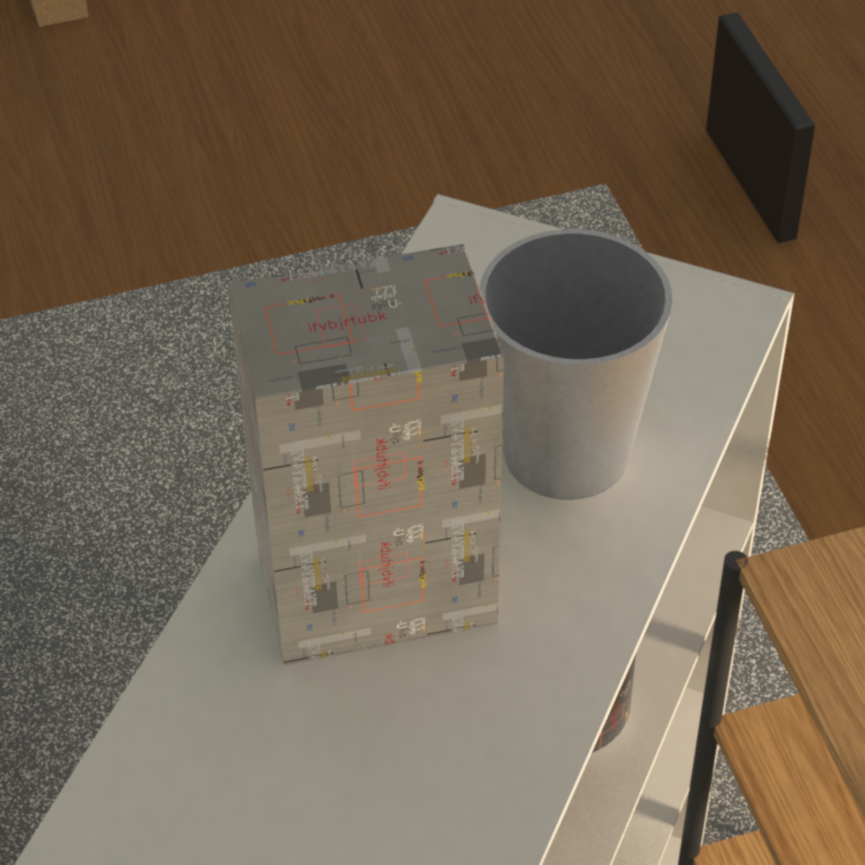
If you measured straight from the cup at [574, 317] to the box at [373, 449] with a ruler, what would you get (centimetres)?
19 cm
Please give distance of the spot at pixel [359, 97] from the spot at pixel [679, 832]. Answer in centimetres.
205 cm
Along the viewing direction, how far away is the cup at [574, 317] (centimetres)?
97 cm
Need depth of the box at [373, 449] from the camera. Answer in centimetres.
82 cm
the spot at pixel [340, 156] further from lens than the spot at pixel [679, 832]
Write 1 for yes and 0 for no.
1
For this image, determine the depth of the spot at pixel [233, 500]. Answer in centimetres.
168 cm
How far back from the lens is the spot at pixel [359, 97] (centimetres)?
332 cm
